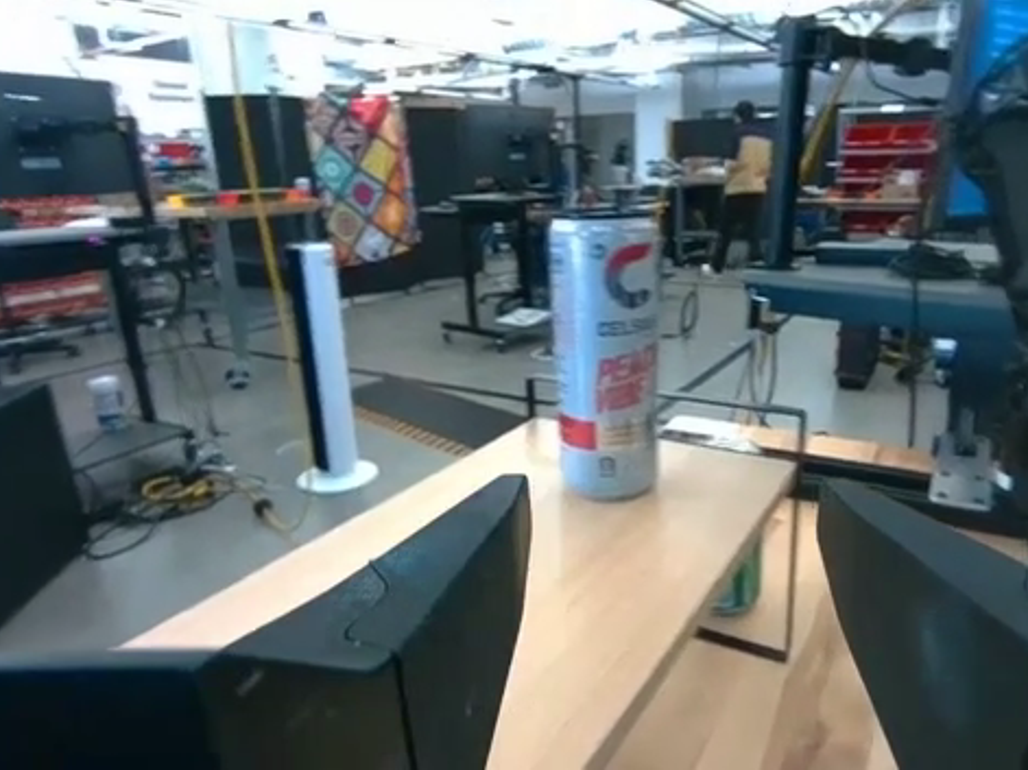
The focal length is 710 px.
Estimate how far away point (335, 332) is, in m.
2.587
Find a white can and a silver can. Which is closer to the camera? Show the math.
White can: pixel (108, 389), depth ~ 297.0 cm
Silver can: pixel (607, 267), depth ~ 35.6 cm
Comparison: 35.6 < 297.0
Closer to the camera: silver can
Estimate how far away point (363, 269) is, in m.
5.660
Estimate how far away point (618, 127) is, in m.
5.306
